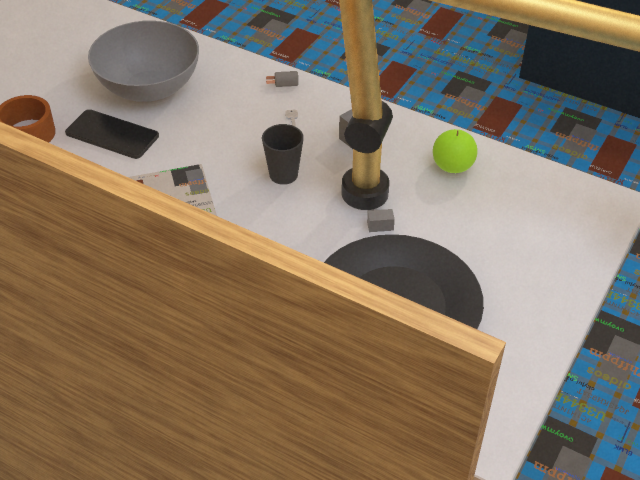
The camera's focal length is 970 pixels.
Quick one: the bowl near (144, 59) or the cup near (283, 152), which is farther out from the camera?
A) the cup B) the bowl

B

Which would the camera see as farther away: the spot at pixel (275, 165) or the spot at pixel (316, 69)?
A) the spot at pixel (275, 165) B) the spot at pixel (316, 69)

B

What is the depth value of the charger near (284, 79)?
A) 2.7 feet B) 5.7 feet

B

